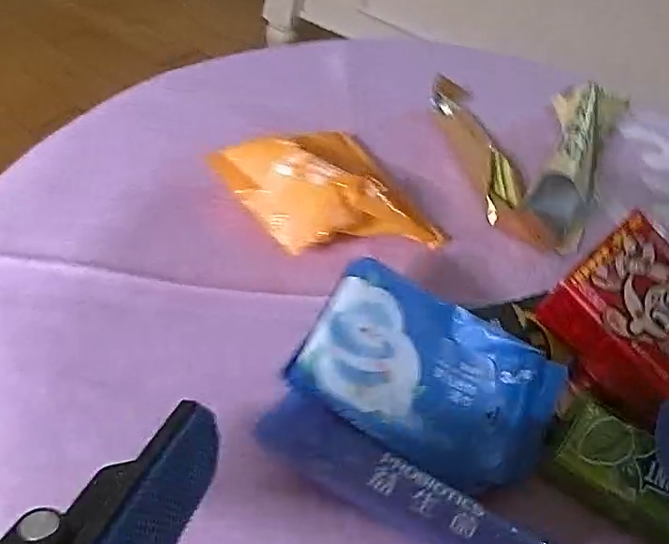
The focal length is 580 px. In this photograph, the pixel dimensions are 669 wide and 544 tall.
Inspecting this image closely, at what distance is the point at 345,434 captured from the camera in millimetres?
153

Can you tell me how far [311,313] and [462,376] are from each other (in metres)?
0.056

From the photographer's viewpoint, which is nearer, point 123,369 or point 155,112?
point 123,369

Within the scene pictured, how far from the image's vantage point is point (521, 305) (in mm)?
213

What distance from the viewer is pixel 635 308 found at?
0.585ft

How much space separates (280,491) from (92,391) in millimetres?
61

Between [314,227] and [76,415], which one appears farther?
[314,227]

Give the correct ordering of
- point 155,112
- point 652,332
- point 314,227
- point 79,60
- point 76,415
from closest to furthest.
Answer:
point 76,415 < point 652,332 < point 314,227 < point 155,112 < point 79,60

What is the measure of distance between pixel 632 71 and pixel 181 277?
102.8 centimetres

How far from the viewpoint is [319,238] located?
21.0 cm

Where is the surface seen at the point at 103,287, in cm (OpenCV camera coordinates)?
(-7.6, 0.6, 17.9)

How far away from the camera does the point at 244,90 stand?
0.264m

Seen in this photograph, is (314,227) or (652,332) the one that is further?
(314,227)

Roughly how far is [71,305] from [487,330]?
0.131 m

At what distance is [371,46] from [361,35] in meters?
0.962

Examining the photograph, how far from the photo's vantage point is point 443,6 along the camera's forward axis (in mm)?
1060

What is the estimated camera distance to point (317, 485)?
5.94 inches

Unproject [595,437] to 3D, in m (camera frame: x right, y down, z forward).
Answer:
(0.081, 0.054, 0.165)

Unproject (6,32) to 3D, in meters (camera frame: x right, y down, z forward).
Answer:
(-0.911, -0.611, 1.276)

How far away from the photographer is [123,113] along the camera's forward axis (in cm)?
23.6

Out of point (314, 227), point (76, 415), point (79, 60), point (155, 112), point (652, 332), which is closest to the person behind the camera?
point (76, 415)

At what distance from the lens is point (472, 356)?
0.165 metres

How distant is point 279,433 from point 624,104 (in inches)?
10.54
